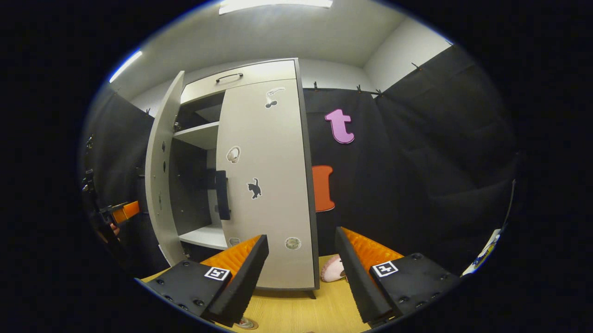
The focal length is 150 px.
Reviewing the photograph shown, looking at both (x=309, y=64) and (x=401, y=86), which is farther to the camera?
(x=309, y=64)

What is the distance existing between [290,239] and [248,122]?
0.393 m

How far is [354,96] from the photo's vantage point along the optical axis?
101.2cm

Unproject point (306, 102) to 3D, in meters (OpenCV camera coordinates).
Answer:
(0.073, -0.577, 1.018)

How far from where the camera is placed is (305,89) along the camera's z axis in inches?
41.25

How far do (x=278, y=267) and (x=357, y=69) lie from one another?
8.252 ft

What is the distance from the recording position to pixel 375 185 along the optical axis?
0.900 metres

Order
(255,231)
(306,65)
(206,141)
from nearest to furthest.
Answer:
(255,231), (206,141), (306,65)

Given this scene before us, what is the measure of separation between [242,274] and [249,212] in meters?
0.314

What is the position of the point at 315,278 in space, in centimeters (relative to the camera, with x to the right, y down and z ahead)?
(6.1, 40.8, 36.3)

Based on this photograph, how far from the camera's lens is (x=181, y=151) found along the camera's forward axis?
491 millimetres

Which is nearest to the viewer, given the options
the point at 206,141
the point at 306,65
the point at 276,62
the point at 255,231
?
the point at 255,231

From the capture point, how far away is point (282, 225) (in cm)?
36.4

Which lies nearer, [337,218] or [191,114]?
[191,114]

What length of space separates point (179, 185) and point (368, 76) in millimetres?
2448

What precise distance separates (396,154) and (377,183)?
0.285 metres

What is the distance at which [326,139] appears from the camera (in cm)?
96.0

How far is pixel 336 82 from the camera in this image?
4.885ft

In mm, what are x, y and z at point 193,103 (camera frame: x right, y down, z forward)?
(-439, -320, 452)

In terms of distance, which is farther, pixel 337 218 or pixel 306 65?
pixel 306 65

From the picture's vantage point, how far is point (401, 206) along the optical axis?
843 millimetres

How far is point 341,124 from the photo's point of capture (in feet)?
3.162

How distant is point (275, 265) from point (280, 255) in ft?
0.163
